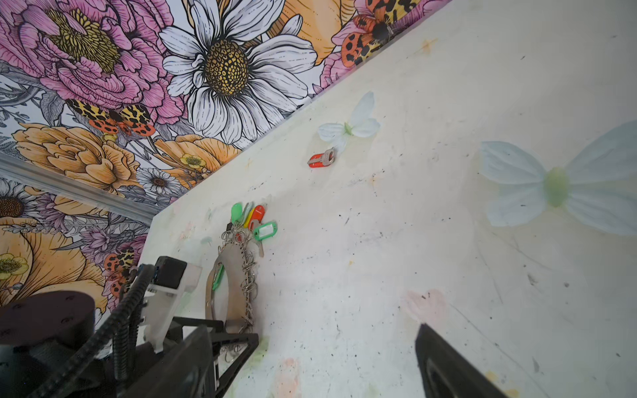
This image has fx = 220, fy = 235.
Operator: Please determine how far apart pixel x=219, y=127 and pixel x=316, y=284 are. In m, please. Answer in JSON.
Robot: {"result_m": 0.430}
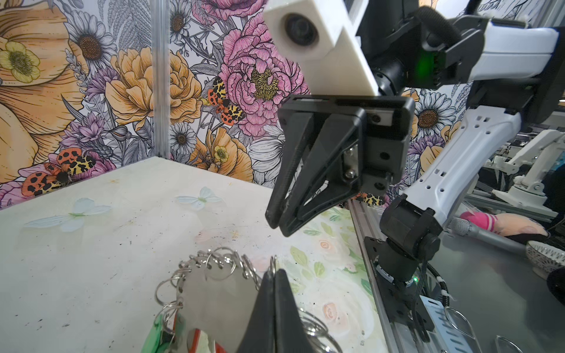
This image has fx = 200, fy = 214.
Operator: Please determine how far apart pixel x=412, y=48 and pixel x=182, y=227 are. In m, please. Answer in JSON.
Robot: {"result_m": 0.462}
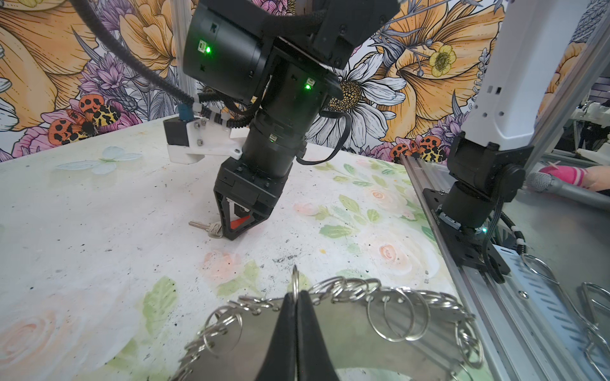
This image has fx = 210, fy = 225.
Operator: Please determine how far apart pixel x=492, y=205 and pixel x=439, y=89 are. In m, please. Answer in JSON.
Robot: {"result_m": 0.364}
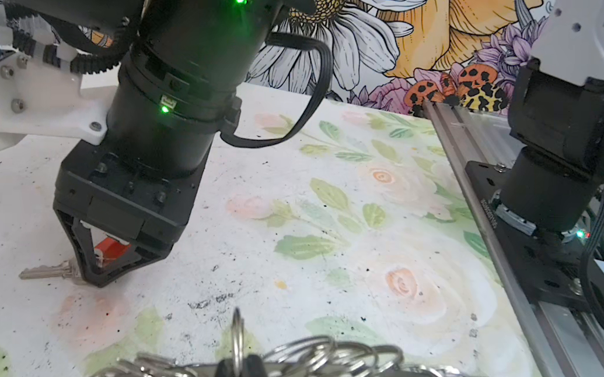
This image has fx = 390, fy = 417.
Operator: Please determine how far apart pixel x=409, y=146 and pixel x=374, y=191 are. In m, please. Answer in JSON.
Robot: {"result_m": 0.129}
